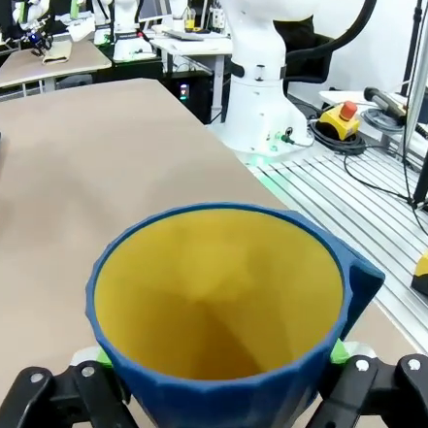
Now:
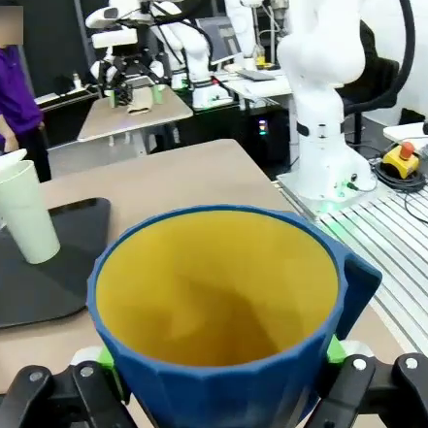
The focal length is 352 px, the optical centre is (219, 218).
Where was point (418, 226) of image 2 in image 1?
[361, 189]
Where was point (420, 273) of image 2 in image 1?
[369, 237]
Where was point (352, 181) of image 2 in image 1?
[287, 135]
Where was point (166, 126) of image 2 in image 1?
[82, 78]
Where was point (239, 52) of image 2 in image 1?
[169, 14]
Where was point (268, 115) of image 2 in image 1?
[191, 79]
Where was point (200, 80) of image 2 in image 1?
[124, 31]
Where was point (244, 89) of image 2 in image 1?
[169, 45]
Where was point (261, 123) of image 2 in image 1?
[182, 87]
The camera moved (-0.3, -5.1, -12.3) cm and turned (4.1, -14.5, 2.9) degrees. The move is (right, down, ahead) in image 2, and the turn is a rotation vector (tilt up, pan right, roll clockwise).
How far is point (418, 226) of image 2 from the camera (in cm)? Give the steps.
Same point in image 1: (361, 189)
Lens distortion: too large to triangulate
Depth ≈ 70.0 cm
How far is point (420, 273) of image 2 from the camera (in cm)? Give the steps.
Same point in image 1: (369, 237)
Lens distortion: too large to triangulate
Depth ≈ 58.2 cm
